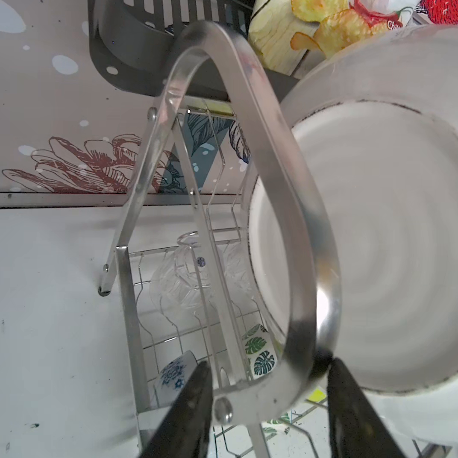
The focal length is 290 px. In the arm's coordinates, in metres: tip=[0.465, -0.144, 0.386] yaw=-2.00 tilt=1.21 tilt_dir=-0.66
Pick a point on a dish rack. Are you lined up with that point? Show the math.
Dish rack: at (251, 400)
Going straight down, the gripper lands at: (265, 372)
Gap right in the picture ≈ 0.006 m (measured parallel to the ground, though from here the point appears left of the landing spot)
Gap up in the picture ≈ -0.005 m
Picture right, in the arm's axes = (cos(yaw), sin(yaw)) = (cos(-2.00), sin(-2.00)) = (-0.416, -0.909)
Picture up, in the arm's axes = (-sin(yaw), cos(yaw)) = (0.909, -0.416)
Move = gap right * picture right + gap up * picture up = 0.006 * (-0.416, -0.909) + (-0.005) * (0.909, -0.416) = (-0.007, -0.003) m
Target = tip + move = (0.465, -0.144) + (-0.007, -0.003) = (0.458, -0.147) m
Distance to move = sqrt((-0.007)^2 + (-0.003)^2) = 0.008 m
Lined up (within 0.02 m)? 0.008 < 0.02, so yes
